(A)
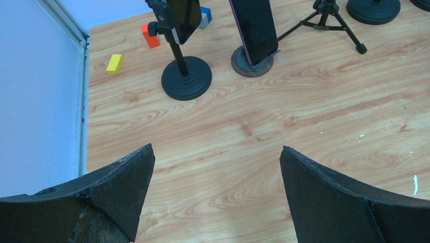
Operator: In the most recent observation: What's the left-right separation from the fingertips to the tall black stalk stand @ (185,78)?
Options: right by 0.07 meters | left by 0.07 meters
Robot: left by 0.07 meters
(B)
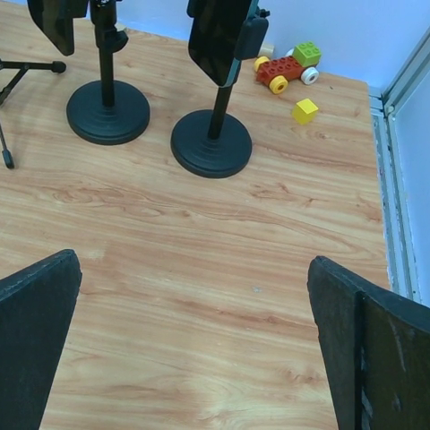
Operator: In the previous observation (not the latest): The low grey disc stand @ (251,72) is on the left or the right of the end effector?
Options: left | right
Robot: right
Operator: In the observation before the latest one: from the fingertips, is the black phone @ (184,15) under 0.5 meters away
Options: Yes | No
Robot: Yes
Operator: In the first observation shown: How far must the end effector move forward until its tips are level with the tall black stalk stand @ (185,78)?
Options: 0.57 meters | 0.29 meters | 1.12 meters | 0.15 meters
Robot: 0.29 meters
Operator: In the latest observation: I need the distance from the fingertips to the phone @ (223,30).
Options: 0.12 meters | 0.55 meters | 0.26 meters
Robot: 0.26 meters
